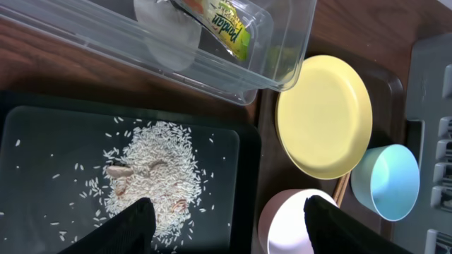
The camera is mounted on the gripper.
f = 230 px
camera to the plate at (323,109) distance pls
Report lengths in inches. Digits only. 14.3
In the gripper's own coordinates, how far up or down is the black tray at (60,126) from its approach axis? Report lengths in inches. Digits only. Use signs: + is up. -1.2
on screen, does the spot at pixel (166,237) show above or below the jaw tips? below
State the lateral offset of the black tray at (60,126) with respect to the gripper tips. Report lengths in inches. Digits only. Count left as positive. 6.8
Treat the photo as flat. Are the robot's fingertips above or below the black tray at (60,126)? below
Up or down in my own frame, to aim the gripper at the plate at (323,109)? down
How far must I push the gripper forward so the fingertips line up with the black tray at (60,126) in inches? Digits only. 5.5
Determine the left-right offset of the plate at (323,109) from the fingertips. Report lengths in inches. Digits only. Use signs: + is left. -6.0
